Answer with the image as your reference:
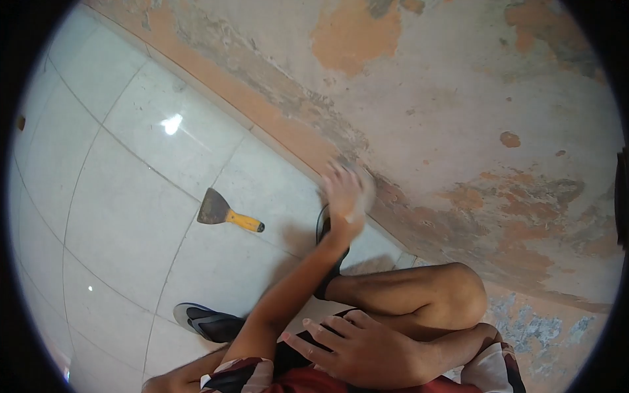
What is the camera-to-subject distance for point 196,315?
1.430 ft

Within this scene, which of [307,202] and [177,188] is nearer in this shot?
[177,188]

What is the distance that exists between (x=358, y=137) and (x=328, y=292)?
0.448 metres

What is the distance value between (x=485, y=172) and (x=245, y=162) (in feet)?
1.660

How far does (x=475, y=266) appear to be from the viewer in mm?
398

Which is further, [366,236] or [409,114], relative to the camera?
[366,236]

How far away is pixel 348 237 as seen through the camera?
424 millimetres

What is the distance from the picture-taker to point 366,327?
207 mm

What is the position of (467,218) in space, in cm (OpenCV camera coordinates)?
(24.7, 3.5, 25.8)

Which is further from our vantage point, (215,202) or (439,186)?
(215,202)

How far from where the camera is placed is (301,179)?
0.580 meters

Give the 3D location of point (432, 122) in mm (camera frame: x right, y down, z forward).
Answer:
(110, -70, 158)

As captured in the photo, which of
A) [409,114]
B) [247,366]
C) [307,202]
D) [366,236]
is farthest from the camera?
[366,236]

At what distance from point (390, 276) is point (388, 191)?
0.200 m

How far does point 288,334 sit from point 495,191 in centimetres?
31.5

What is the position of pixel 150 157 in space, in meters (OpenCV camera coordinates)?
(-0.417, -0.100, 0.382)

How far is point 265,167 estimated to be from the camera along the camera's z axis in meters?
0.531

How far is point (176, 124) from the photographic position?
39.9cm

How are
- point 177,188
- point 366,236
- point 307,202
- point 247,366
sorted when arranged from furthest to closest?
point 366,236, point 307,202, point 177,188, point 247,366

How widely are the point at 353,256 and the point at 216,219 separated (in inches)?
18.92

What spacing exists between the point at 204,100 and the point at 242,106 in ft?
0.517

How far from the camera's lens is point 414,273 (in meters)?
0.363

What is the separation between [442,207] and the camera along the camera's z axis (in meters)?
0.286
